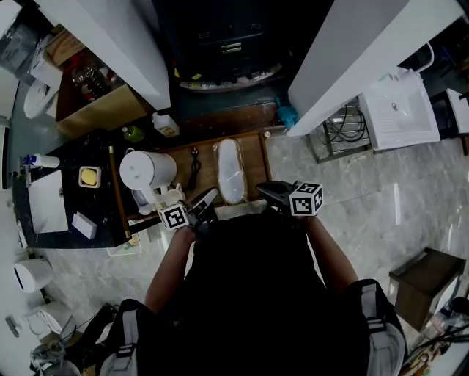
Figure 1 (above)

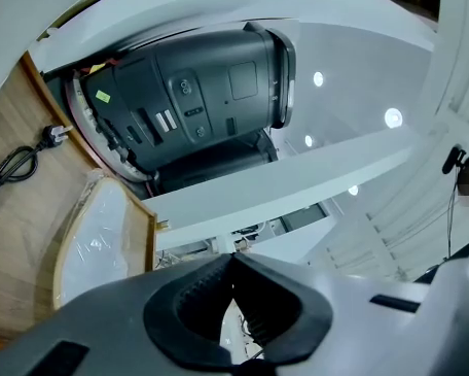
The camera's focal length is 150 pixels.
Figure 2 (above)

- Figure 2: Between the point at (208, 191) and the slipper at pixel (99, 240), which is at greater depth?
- the point at (208, 191)
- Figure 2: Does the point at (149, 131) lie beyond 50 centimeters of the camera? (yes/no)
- yes
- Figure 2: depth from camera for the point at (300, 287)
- approx. 6.3 centimeters
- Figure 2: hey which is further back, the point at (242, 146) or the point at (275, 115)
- the point at (242, 146)
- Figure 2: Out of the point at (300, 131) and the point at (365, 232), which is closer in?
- the point at (365, 232)
